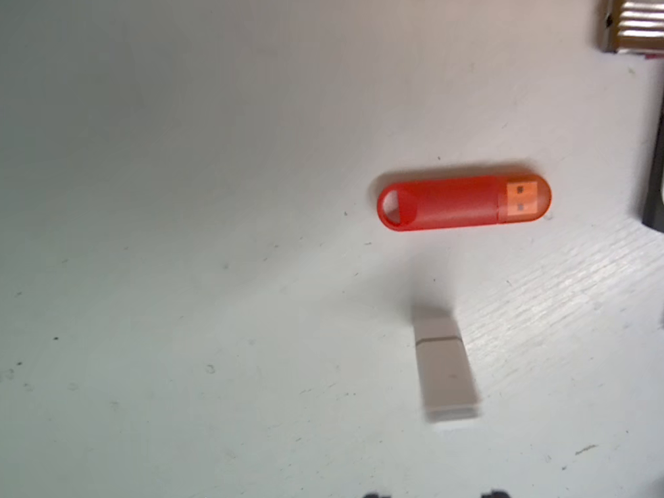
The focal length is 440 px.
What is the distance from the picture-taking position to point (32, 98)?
188 millimetres

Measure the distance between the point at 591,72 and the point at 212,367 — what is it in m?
0.19

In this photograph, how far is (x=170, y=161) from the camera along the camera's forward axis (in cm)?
18.3

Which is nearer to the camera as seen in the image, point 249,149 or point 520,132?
point 520,132

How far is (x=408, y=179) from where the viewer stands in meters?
0.17

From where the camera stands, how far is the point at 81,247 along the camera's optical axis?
7.95 inches

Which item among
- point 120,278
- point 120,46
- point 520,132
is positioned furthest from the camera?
point 120,278

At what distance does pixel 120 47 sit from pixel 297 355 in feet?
0.40

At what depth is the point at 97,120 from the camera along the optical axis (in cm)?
18.5

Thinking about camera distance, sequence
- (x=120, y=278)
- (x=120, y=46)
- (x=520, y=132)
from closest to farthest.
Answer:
1. (x=520, y=132)
2. (x=120, y=46)
3. (x=120, y=278)

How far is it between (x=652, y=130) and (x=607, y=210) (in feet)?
0.10

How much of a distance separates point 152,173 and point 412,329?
0.371 ft

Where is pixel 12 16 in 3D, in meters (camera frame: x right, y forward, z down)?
(-0.102, 0.181, -0.072)

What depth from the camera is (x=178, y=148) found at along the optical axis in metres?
0.18

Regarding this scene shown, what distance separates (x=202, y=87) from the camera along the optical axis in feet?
0.57

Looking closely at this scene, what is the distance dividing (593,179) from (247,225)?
0.13 metres

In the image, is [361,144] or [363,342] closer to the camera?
[361,144]

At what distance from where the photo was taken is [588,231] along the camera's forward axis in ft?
0.51

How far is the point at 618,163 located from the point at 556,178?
0.02m

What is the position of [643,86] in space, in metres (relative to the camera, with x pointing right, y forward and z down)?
(0.110, 0.137, -0.055)

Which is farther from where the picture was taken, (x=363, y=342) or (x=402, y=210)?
(x=363, y=342)

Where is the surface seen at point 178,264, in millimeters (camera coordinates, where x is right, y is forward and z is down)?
(-57, 195, 6)

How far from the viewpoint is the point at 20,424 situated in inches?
9.25
